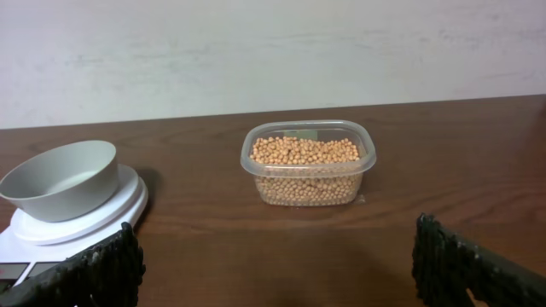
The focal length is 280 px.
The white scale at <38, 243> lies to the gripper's left.
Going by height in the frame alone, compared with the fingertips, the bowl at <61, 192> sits higher.
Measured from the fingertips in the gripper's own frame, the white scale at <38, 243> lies 9.9 inches to the left, 5.6 inches down and 6.1 inches forward.
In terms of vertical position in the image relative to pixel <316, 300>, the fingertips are further up.
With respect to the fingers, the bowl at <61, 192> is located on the left.
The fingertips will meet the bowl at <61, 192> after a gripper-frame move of 8.4 inches to the left, 3.2 inches down and 6.4 inches forward.
